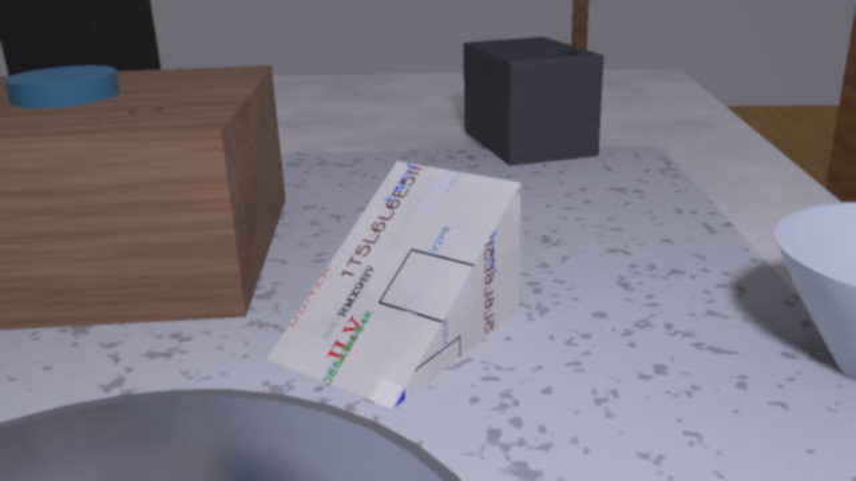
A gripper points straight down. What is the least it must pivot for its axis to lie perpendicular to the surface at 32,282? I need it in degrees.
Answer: 90 deg.
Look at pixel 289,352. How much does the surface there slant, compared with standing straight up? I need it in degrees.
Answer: 57 deg.
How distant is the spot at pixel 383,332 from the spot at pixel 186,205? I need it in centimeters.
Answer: 9.3 cm.
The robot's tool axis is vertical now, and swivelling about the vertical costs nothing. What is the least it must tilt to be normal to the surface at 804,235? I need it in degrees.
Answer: 63 deg.
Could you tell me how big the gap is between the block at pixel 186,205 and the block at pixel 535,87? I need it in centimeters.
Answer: 14.7 cm.
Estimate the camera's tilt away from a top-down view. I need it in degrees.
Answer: 68 deg.
